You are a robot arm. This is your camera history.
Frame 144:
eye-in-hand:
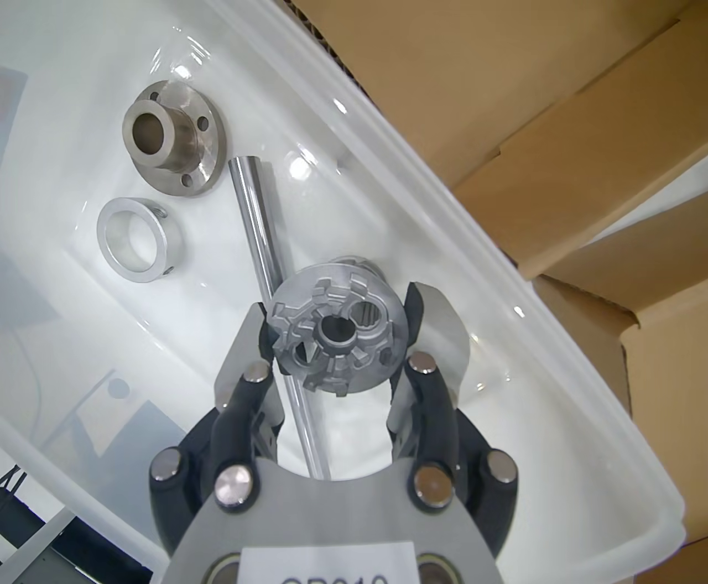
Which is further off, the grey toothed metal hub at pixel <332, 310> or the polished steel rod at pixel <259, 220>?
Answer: The polished steel rod.
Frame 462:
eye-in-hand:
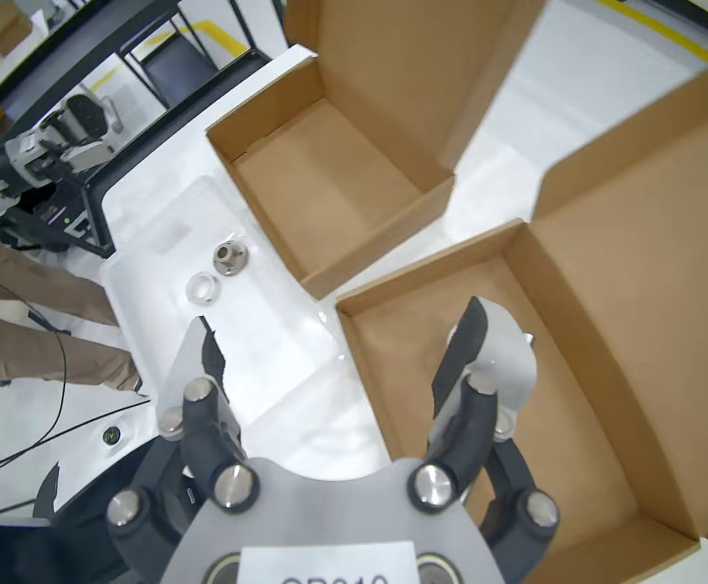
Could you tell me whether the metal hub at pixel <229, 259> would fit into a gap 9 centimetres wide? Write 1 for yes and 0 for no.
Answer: 1
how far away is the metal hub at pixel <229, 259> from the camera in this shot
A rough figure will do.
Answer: 39 centimetres.
